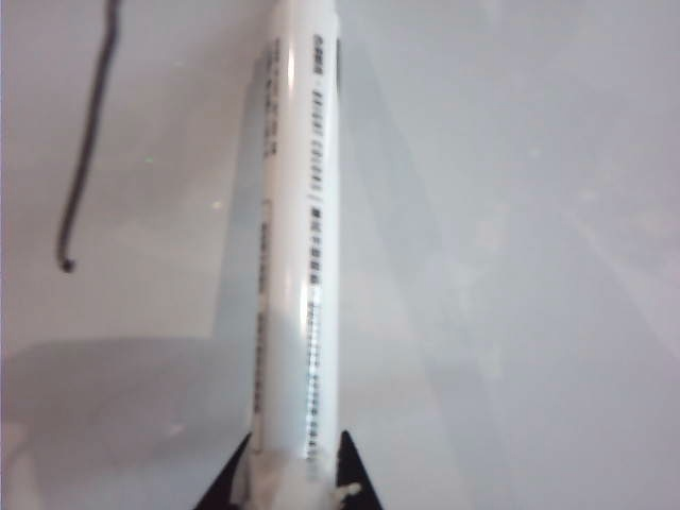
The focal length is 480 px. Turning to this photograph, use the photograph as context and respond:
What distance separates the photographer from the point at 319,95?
3.46 inches

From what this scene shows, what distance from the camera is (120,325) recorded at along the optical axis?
0.531 ft

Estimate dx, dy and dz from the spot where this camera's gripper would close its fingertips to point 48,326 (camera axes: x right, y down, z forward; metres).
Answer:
(-0.091, -0.013, 0.067)

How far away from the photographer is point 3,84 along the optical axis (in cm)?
13.2

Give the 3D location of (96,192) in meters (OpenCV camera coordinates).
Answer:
(-0.075, -0.018, 0.146)

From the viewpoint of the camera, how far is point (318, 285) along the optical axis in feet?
0.28

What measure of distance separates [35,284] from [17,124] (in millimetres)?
51

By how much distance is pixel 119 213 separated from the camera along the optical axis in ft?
0.49

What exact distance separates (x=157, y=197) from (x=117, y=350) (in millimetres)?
57

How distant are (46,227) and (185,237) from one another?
0.139 ft

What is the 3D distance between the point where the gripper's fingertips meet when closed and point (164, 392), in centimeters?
9.3

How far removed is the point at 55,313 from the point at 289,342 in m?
0.12

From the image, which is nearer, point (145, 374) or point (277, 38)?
point (277, 38)

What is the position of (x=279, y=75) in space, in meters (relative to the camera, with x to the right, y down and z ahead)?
(-0.012, -0.032, 0.087)

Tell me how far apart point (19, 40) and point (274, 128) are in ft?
0.31

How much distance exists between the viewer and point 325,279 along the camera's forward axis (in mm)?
85

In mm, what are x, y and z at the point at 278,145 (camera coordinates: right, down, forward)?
(-12, -19, 85)

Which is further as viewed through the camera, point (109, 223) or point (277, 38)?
point (109, 223)

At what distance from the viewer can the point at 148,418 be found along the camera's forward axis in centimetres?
17.4

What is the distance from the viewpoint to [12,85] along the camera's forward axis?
0.435 ft

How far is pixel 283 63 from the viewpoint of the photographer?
8.7 centimetres

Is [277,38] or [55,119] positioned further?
[55,119]

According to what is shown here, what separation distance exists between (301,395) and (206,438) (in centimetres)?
11.4
